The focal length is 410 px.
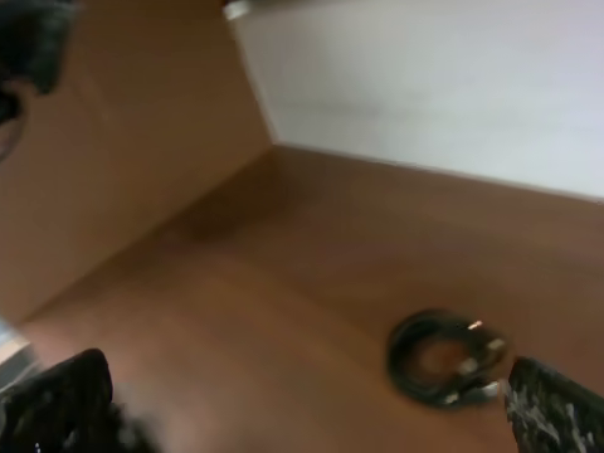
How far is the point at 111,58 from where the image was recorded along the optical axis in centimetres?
87.1

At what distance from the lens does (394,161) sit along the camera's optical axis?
37.74 inches

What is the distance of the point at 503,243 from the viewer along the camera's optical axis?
659 millimetres

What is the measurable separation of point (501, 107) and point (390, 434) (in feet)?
1.838

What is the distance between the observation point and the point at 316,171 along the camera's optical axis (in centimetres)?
104.0

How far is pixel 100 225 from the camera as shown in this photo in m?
0.945

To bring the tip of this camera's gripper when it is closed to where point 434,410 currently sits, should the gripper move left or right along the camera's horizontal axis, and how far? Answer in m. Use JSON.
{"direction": "right", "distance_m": 0.156}

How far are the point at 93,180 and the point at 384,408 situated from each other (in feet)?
2.520

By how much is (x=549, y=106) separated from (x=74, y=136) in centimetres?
90.2

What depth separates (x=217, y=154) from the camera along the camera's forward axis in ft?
3.616

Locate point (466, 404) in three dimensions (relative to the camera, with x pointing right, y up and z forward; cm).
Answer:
(19.4, -21.0, 47.5)

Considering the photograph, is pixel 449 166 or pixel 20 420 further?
pixel 449 166

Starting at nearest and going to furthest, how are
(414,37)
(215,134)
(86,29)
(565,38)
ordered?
(565,38)
(414,37)
(86,29)
(215,134)

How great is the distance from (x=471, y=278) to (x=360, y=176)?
0.410 m

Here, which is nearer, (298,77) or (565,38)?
(565,38)

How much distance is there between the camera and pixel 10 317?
86.9cm

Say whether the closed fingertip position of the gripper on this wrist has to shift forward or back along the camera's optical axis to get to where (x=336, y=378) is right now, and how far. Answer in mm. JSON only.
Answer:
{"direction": "forward", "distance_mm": 461}

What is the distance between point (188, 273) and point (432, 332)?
0.505m

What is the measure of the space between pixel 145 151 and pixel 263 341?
1.886ft

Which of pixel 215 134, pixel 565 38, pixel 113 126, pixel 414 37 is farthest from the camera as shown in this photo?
pixel 215 134

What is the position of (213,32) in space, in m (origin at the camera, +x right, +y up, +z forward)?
(-0.219, 0.481, 1.010)

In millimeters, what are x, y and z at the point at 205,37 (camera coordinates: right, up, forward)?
(-235, 463, 1000)

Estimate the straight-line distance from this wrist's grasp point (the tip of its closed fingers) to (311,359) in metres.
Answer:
0.522

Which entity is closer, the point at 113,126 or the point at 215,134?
the point at 113,126

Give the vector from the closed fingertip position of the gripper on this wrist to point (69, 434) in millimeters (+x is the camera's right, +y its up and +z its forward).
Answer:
(-49, -7, -12)

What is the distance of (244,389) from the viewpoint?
58.5 cm

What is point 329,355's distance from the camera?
0.587 m
